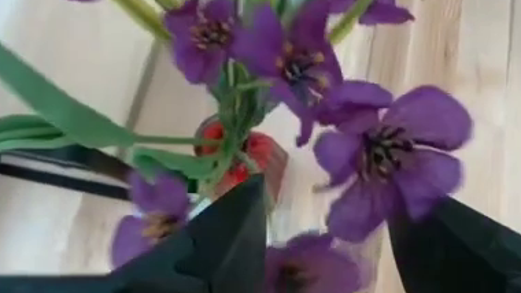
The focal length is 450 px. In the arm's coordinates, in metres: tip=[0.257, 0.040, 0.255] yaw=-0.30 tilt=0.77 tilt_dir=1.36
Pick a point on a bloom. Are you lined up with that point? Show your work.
Bloom: pixel (416, 177)
Going straight down, the gripper lands at: (333, 274)
Offset right in the picture ≈ 0.017 m
Offset up in the picture ≈ -0.002 m
Picture right, in the arm's axes = (cos(yaw), sin(yaw)) = (cos(-0.30), sin(-0.30)) = (0.955, -0.296)
Picture up, in the arm's axes = (-sin(yaw), cos(yaw)) = (0.296, 0.955)
Move = offset right · picture right + offset up · picture up = 0.017 · (0.955, -0.296) + (-0.002) · (0.296, 0.955) = (0.016, -0.007) m
Goal = tip + move = (0.257, 0.040) + (0.016, -0.007) = (0.273, 0.033) m
Distance to move = √(0.016² + (-0.007)²) = 0.017 m
Lined up (within 0.02 m)? 0.017 < 0.02, so yes
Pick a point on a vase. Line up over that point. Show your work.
Vase: pixel (266, 152)
Going straight down, the gripper lands at: (333, 274)
Offset right in the picture ≈ -0.046 m
Offset up in the picture ≈ 0.082 m
Picture right, in the arm's axes = (cos(yaw), sin(yaw)) = (cos(-0.30), sin(-0.30)) = (0.955, -0.296)
Picture up, in the arm's axes = (-sin(yaw), cos(yaw)) = (0.296, 0.955)
Move = offset right · picture right + offset up · picture up = -0.046 · (0.955, -0.296) + 0.082 · (0.296, 0.955) = (-0.020, 0.092) m
Goal = tip + move = (0.257, 0.040) + (-0.020, 0.092) = (0.237, 0.132) m
Distance to move = √((-0.020)² + 0.092²) = 0.094 m
Lined up before moving (within 0.02 m)? 0.094 ≥ 0.02, so no
